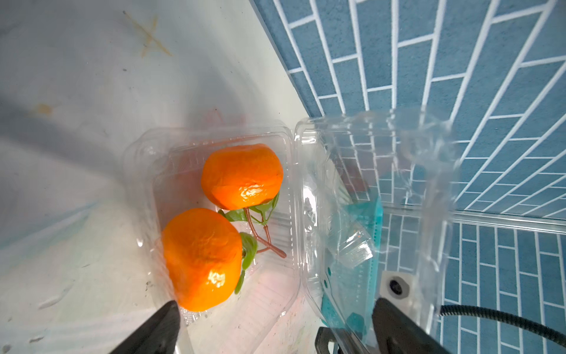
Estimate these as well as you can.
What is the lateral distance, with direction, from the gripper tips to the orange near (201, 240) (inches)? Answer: Roughly 1.8 inches to the left.
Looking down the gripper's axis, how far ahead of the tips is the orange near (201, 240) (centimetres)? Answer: About 3.0 centimetres along the axis.
